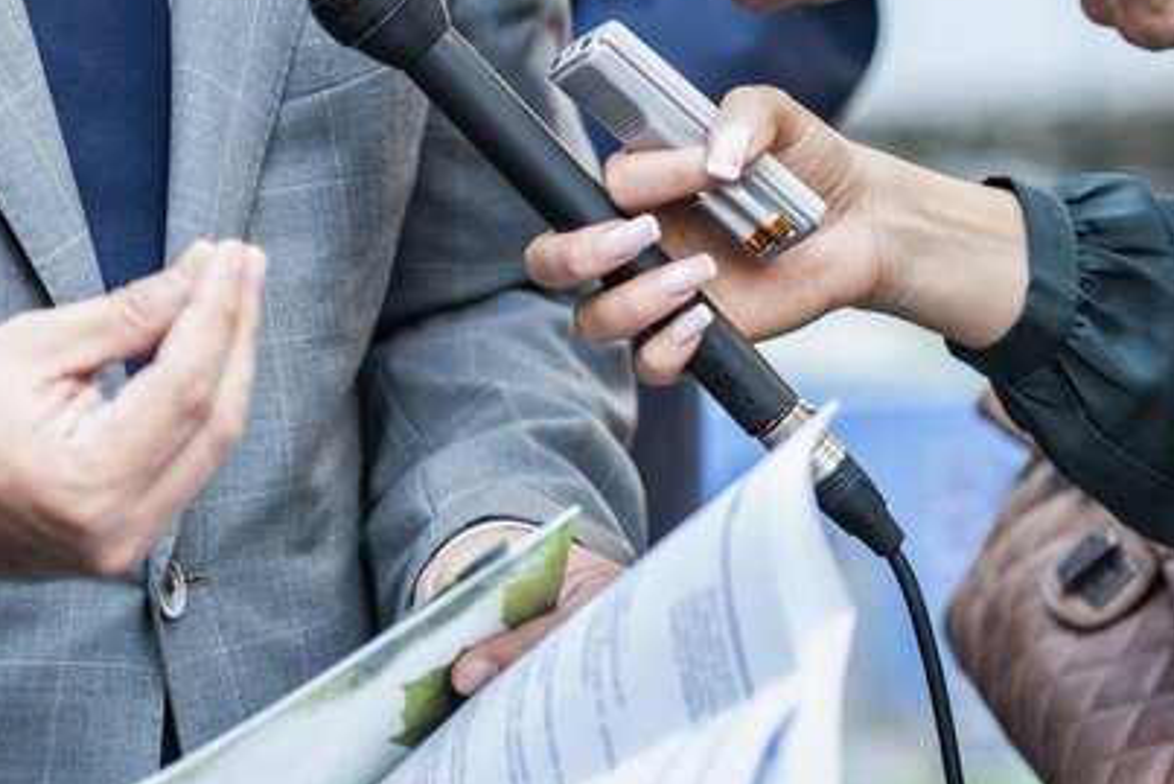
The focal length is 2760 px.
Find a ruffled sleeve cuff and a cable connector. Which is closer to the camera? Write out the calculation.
Ruffled sleeve cuff: pixel (1041, 289), depth ≈ 102.6 cm
Cable connector: pixel (855, 499), depth ≈ 92.9 cm
Compare the depths: 92.9 < 102.6
Closer: cable connector
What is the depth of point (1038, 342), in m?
1.028
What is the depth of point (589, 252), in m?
0.955
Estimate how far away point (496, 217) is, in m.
1.149
